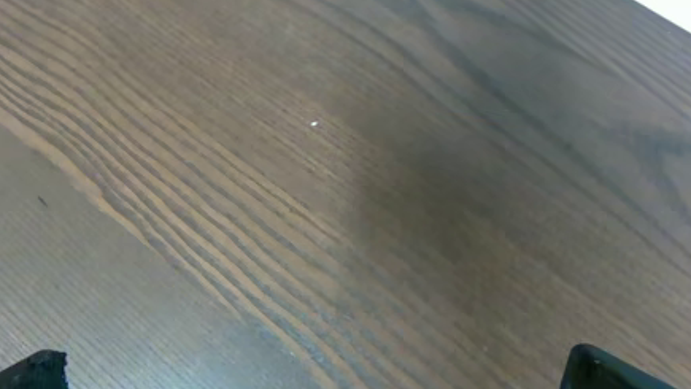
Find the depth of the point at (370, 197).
Around 33.8 cm.

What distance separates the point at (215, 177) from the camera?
Around 33.3 cm.

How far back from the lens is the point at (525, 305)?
Around 32.7 cm.

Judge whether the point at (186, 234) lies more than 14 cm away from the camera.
Yep.

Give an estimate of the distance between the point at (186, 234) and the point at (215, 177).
Around 4.2 cm.

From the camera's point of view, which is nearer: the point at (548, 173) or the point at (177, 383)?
The point at (177, 383).

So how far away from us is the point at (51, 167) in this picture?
Around 32.6 cm.

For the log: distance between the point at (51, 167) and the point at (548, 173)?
Around 33.0 cm.

